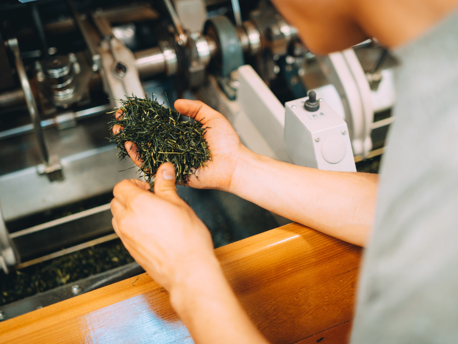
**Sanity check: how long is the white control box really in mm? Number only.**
160

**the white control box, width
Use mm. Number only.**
107

